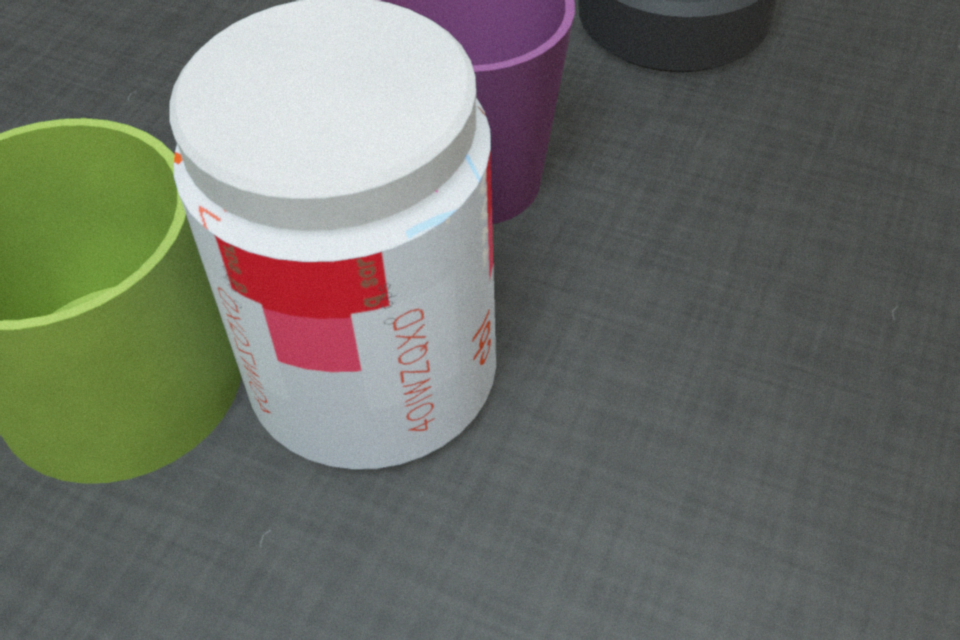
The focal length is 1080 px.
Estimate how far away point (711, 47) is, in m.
0.450
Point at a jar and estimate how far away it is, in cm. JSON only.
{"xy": [344, 224], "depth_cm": 25.7}
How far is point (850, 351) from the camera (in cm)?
36.8
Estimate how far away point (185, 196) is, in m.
0.275
